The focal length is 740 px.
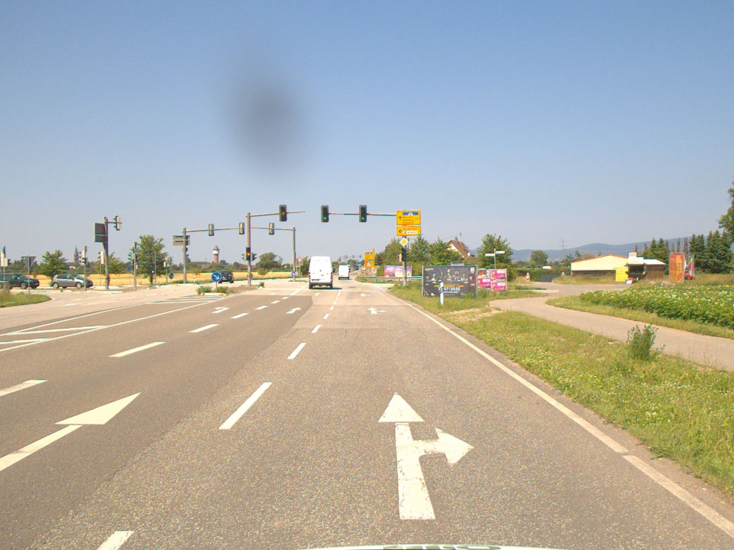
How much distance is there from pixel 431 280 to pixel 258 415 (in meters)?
35.9

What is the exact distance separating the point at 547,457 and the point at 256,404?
3.83 metres

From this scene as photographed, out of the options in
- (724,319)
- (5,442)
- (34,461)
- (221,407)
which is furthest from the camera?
(724,319)

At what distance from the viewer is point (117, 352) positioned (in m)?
14.5

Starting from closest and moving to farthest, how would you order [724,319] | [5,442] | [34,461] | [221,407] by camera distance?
[34,461], [5,442], [221,407], [724,319]

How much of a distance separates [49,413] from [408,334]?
11.3 metres

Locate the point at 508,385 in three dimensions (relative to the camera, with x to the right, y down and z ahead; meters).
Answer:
(1.93, 1.44, 10.06)

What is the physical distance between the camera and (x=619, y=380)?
9.74 meters

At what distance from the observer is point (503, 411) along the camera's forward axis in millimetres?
8136

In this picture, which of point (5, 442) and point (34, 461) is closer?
point (34, 461)

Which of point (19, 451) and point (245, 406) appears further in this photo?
point (245, 406)

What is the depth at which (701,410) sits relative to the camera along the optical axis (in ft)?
23.4

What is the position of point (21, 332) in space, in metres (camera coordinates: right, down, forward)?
(-8.71, 1.39, 19.18)

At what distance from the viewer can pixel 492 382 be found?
10175 millimetres

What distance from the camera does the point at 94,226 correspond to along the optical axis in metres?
69.4

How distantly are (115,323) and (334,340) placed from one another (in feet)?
28.7

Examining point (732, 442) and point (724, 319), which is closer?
point (732, 442)

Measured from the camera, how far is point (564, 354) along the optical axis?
13.1m

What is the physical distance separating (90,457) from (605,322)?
19881mm

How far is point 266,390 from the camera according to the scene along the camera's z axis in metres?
9.73

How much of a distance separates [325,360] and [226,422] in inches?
214

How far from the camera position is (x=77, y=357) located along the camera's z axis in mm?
13494

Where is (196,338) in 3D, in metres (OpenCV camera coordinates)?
(-4.02, 1.43, 17.74)
